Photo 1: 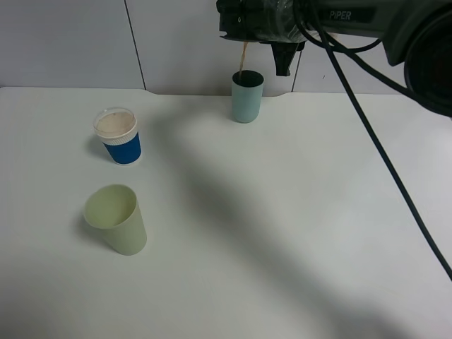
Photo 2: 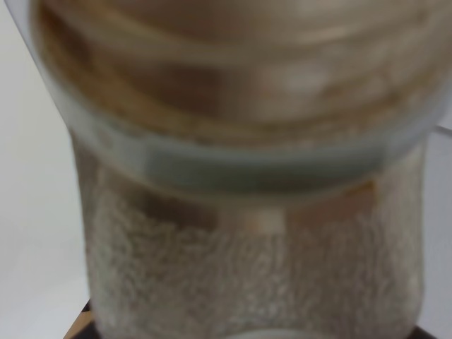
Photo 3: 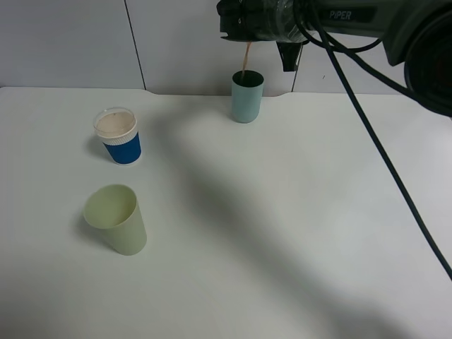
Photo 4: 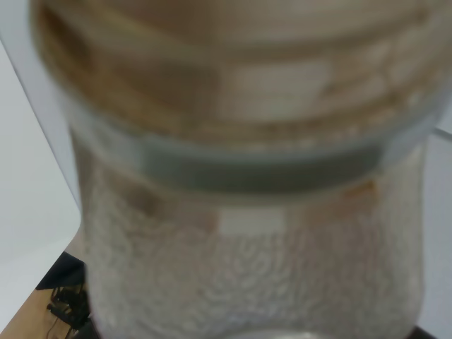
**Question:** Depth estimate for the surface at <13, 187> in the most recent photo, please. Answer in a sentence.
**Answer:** The depth of the surface at <13, 187> in the most recent photo is 34.0 centimeters.

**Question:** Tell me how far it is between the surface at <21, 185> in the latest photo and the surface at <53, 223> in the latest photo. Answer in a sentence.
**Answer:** The distance from the surface at <21, 185> in the latest photo to the surface at <53, 223> in the latest photo is 8.4 centimeters.

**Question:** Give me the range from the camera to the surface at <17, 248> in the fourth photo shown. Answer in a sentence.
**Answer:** The photo places the surface at <17, 248> in the fourth photo shown at a depth of 38.2 centimeters.

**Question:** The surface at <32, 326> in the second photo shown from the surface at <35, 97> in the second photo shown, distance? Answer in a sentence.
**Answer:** Between the surface at <32, 326> in the second photo shown and the surface at <35, 97> in the second photo shown, the distance is 21.7 centimeters.

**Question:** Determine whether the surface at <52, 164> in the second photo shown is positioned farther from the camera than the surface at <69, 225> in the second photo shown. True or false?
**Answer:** False.

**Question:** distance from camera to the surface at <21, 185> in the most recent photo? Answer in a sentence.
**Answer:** The camera sees the surface at <21, 185> in the most recent photo at a depth of 34.9 centimeters.

